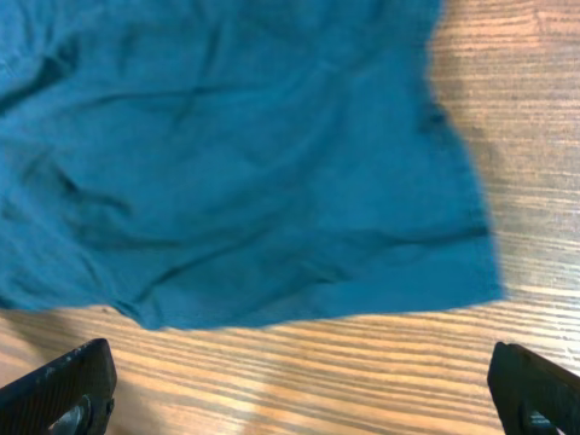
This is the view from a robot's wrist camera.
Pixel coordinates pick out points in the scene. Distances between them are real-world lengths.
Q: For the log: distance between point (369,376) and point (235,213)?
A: 0.141 m.
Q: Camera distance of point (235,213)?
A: 0.251 m.
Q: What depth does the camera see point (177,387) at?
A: 0.339 m.
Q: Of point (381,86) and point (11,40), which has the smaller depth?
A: Point (381,86).
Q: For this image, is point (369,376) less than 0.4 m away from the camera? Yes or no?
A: Yes.
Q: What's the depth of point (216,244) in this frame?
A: 0.265 m.
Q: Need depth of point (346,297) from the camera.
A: 0.245 m.
